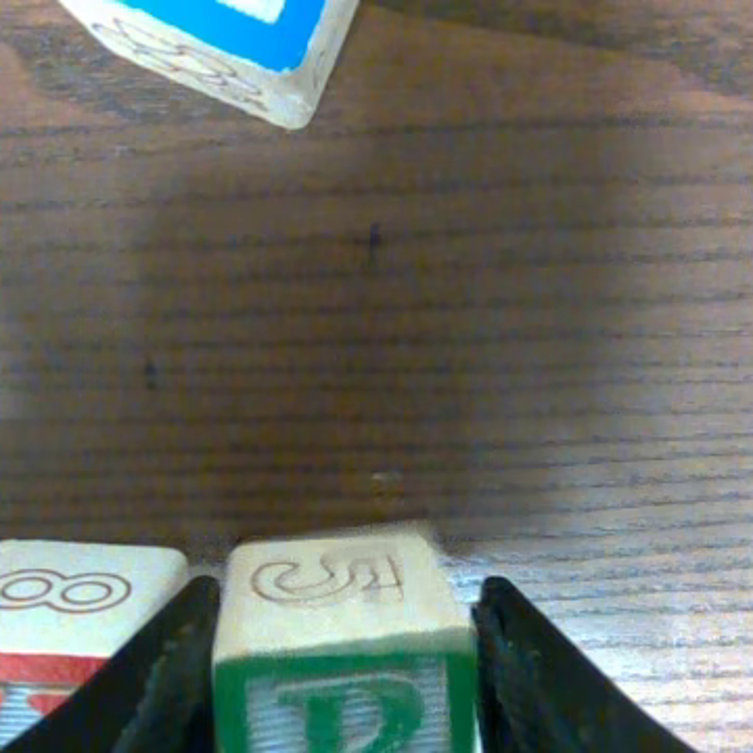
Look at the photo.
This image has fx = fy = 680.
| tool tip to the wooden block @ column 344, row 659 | 0.9 inches |
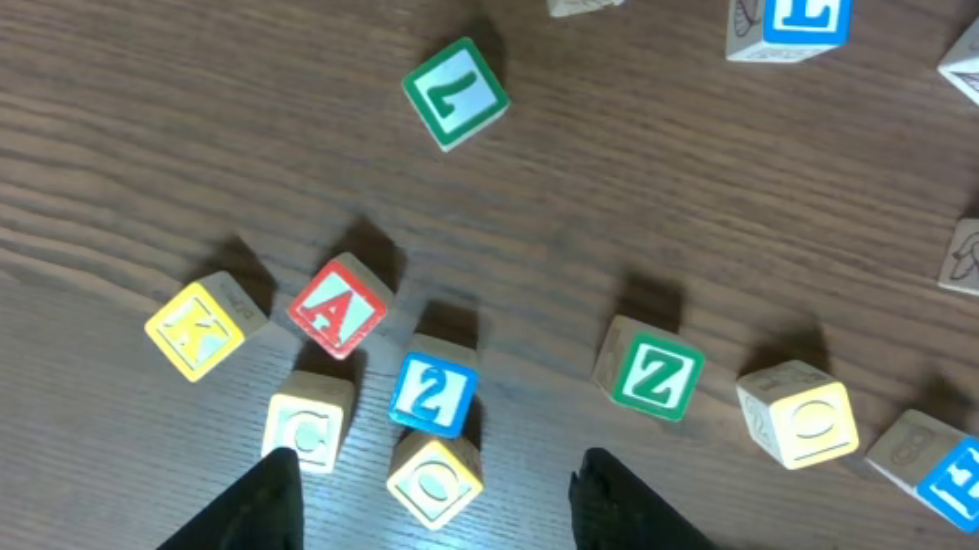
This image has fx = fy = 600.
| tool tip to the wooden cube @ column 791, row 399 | 7.7 inches |
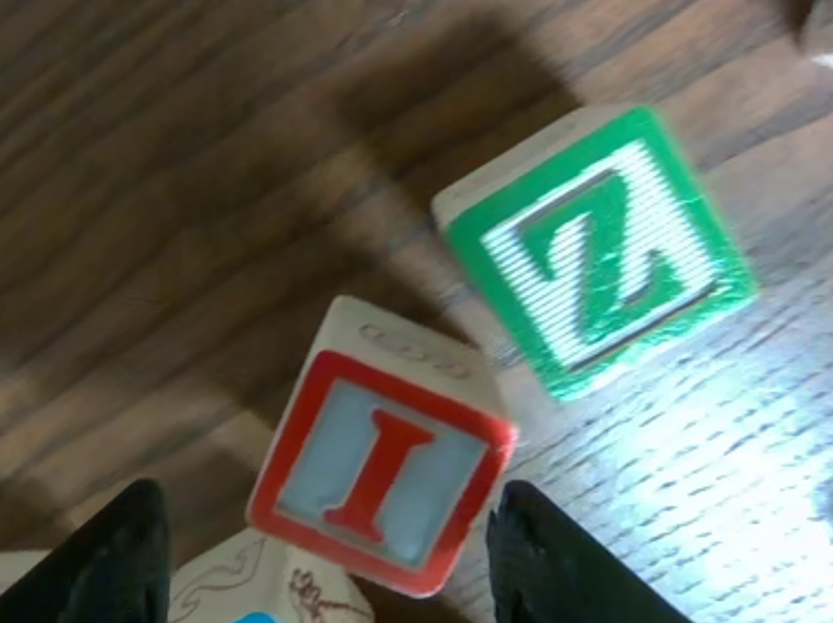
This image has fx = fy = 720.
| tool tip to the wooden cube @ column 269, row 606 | 0.9 inches |
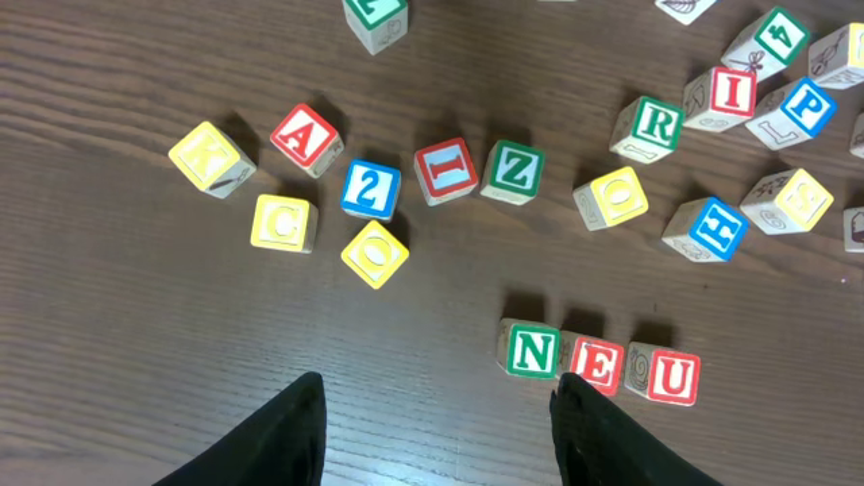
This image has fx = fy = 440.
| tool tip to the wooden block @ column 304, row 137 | 7.9 inches |
